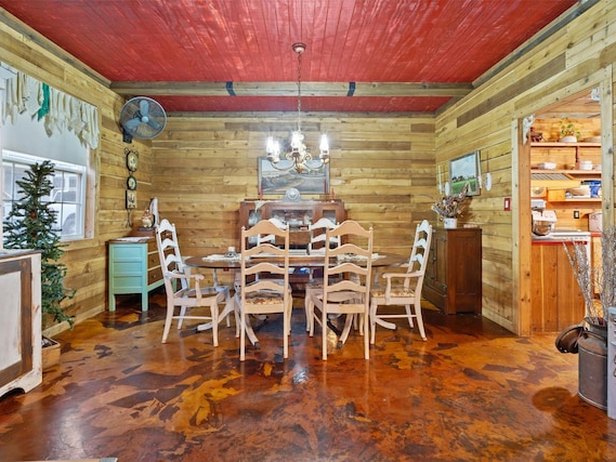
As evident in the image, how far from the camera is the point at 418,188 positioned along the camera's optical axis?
5411mm

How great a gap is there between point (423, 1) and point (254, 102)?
2.74 m

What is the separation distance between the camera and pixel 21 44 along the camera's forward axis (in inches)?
113

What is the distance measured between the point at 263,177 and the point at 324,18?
8.90 feet

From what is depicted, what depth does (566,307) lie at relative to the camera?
3.43 m

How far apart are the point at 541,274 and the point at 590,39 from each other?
1.97 metres

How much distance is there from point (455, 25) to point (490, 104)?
4.19ft

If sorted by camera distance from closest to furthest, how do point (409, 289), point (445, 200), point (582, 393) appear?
1. point (582, 393)
2. point (409, 289)
3. point (445, 200)

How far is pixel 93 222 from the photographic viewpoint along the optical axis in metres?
3.82

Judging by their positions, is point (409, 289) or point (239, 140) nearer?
point (409, 289)

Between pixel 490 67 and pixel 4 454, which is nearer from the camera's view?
pixel 4 454

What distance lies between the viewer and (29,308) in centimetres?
223

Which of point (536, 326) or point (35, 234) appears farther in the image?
point (536, 326)

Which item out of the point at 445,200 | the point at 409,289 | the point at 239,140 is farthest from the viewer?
the point at 239,140

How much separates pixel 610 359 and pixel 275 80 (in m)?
3.87

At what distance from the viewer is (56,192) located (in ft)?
11.5

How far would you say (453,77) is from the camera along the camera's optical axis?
13.4 ft

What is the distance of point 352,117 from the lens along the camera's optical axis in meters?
5.31

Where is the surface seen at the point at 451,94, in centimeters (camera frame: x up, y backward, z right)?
(165, -434, 174)

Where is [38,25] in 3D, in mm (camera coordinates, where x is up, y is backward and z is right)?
(1676, -2848, -2198)

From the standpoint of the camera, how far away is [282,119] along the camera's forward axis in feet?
17.4

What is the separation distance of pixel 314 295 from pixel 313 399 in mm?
1072

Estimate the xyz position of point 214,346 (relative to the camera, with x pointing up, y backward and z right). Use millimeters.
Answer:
(-991, -3023, -799)
